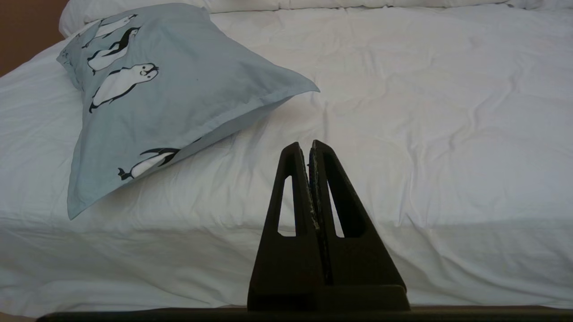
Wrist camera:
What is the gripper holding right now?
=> Nothing, it's empty
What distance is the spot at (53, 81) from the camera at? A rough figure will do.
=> 27in
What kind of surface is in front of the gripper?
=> It is a bed covered with white bedding.
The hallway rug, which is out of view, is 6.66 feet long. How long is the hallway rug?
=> 6.66 feet
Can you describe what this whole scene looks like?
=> A grey-blue pillow printed with black and white penguins lies on white bedding, toward the left. A dark gripper with two closed, tapered fingers reaches in from the bottom. A bit of brown shows in the upper left corner.
